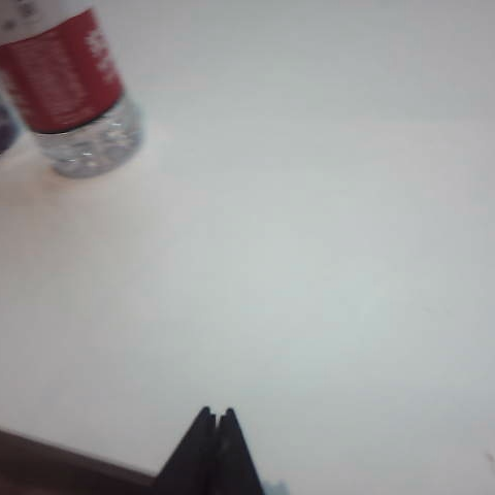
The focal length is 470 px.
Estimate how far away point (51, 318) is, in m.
0.23
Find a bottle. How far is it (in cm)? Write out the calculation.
Pixel: (44, 46)
Edge pixels: (11, 96), (108, 48)
Span in the image = √((108 − 11)² + (96 − 48)²) = 108 px
Actual span ≈ 5.9 cm
Distance from the camera = focal length × actual span / span in the image = 470 × 5.9 / 108 = 25.7 cm
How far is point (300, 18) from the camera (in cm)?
38.9
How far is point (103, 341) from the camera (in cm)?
21.3
